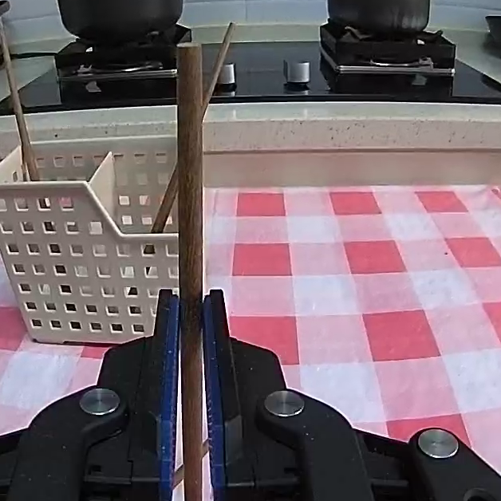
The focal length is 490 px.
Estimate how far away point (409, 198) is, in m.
0.565
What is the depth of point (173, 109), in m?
0.631
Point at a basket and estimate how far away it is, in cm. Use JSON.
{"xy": [85, 262], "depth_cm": 33.8}
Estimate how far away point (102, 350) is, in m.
0.374
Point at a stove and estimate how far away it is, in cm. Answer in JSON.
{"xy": [85, 78], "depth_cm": 79.4}
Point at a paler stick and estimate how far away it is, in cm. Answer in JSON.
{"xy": [191, 100], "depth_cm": 10.7}
